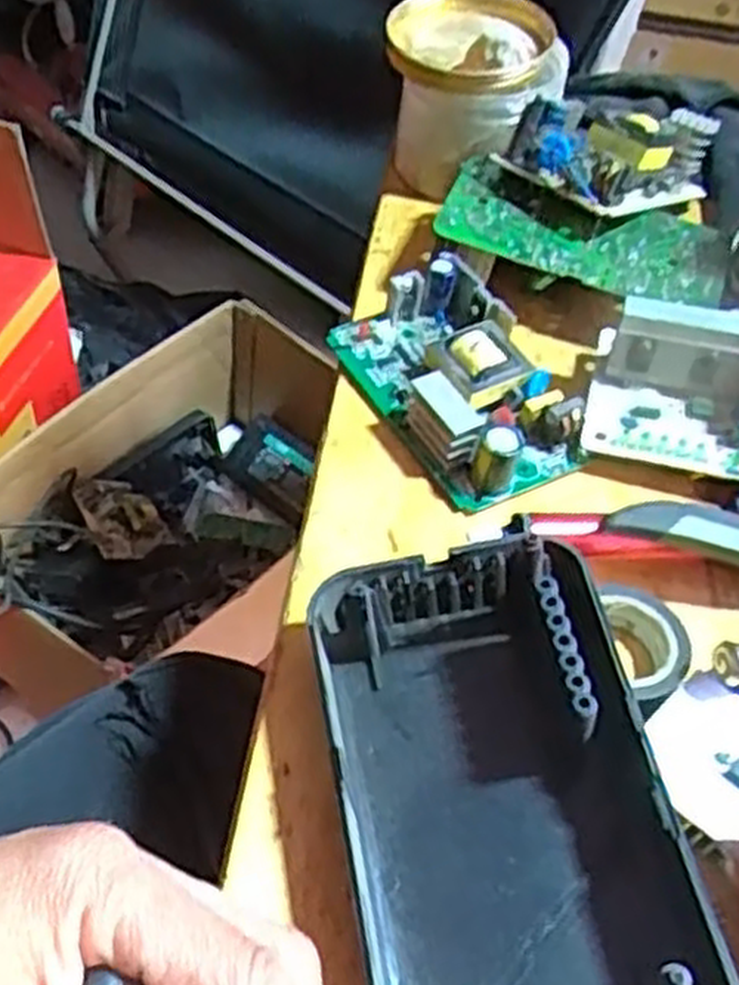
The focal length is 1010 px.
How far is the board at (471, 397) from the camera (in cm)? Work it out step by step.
Opposite edges: (395, 273), (558, 478)
Real size ≈ 11.9 cm
Apparent size = √((558 − 395)² + (478 − 273)²) = 262 px
Depth = focal length × real size / apparent size = 1010 × 11.9 / 262 = 45.9 cm
